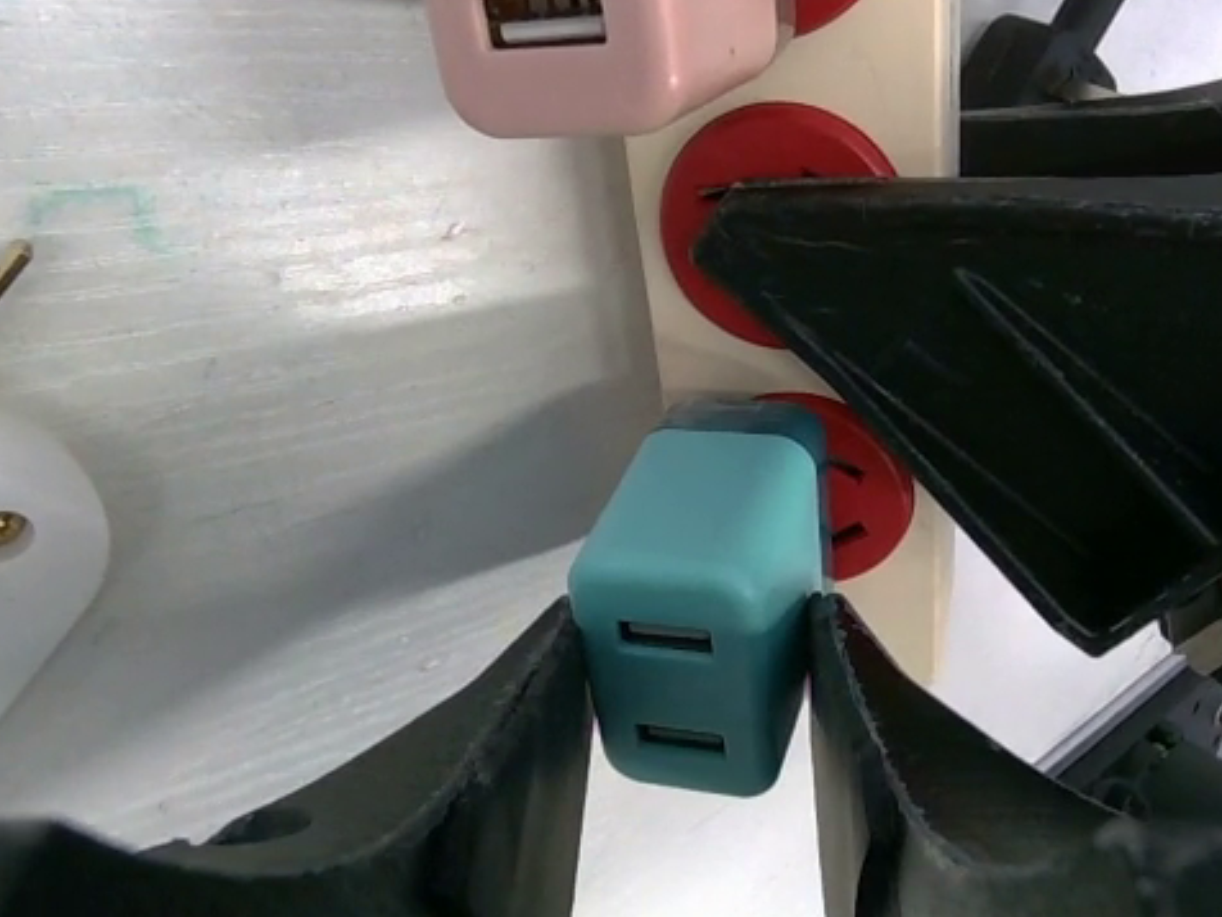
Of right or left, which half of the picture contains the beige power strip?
right
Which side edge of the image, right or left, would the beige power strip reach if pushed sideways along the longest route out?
left
